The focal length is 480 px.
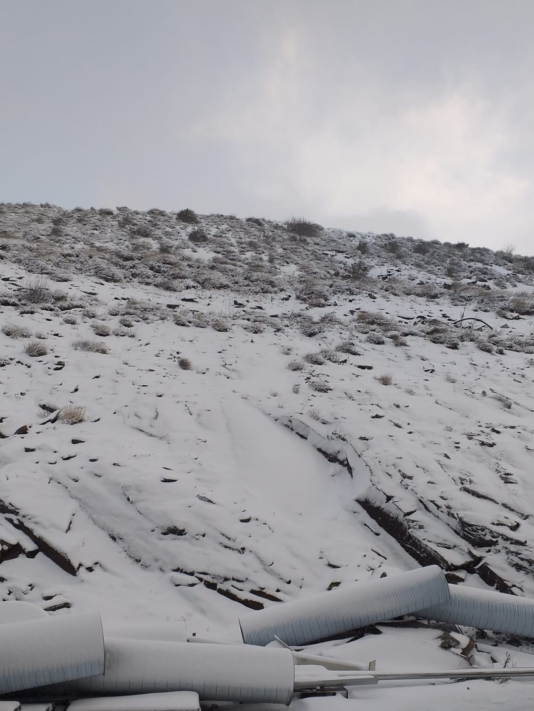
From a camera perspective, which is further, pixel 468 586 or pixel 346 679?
pixel 468 586

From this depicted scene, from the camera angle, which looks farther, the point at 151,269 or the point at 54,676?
the point at 151,269

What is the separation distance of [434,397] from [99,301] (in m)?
9.36

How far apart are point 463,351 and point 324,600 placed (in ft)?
31.7

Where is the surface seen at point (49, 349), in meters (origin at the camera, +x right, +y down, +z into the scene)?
(-4.46, -0.11, 10.20)

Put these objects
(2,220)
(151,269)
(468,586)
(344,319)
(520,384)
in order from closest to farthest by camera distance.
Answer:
(468,586) < (520,384) < (344,319) < (151,269) < (2,220)

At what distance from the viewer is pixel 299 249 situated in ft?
78.1

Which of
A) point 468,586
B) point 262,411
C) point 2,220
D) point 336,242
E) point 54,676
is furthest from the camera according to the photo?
point 336,242

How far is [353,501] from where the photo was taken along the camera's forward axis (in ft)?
22.2

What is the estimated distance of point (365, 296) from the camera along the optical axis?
17.8m

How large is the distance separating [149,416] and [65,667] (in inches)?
205

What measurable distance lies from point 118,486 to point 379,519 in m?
3.53

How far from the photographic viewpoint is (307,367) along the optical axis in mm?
10815

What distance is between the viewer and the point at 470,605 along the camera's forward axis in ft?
15.8

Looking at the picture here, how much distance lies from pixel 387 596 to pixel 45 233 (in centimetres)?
1971

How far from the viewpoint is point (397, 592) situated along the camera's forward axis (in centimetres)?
469

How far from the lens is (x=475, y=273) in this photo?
22641 mm

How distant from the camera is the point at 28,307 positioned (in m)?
12.2

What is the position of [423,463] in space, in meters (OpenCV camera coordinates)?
(2.39, 1.64, 7.14)

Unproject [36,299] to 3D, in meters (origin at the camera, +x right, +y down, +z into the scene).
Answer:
(-5.90, -1.40, 12.78)

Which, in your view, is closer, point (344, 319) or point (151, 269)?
point (344, 319)

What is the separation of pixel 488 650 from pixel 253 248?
1999 cm

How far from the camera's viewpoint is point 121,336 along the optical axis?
38.0 feet
